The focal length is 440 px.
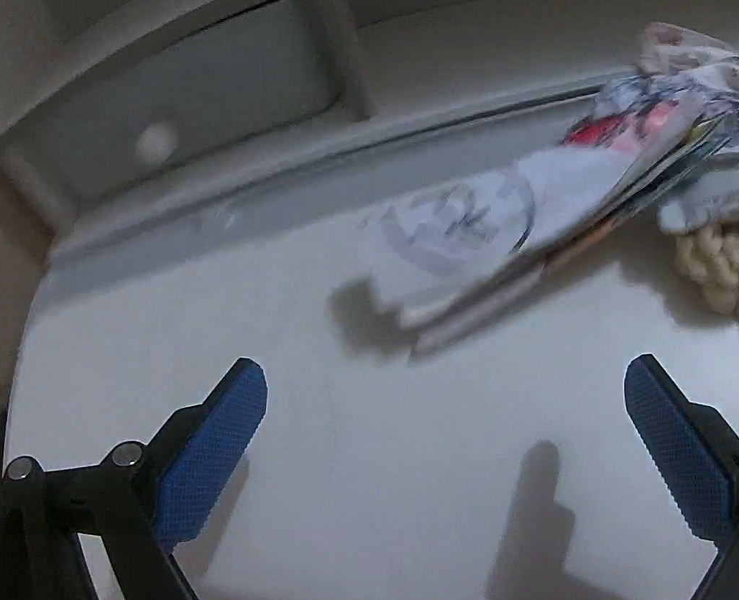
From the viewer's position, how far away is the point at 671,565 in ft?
0.31

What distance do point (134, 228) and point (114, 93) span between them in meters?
0.08

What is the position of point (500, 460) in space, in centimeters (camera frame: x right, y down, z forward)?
(4.0, 5.2, 13.0)

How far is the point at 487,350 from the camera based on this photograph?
0.15m

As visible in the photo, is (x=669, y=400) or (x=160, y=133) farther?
(x=160, y=133)

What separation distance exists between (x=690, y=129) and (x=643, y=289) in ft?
0.21

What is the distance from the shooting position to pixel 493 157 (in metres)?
0.19

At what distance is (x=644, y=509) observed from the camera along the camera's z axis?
4.19 inches

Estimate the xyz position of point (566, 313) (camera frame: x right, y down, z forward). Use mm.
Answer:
(70, 6, 146)

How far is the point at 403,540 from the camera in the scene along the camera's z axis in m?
0.13

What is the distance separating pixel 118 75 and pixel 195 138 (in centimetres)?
6.7

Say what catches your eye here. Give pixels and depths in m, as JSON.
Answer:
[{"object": "white desk", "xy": [366, 488], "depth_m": 0.138}]

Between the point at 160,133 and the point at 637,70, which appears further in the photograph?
the point at 160,133

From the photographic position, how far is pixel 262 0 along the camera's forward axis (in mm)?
176

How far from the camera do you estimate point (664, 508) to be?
0.10 metres

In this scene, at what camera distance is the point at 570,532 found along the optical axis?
11.2cm

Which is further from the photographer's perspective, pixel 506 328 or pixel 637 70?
pixel 637 70

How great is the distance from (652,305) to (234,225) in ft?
0.64
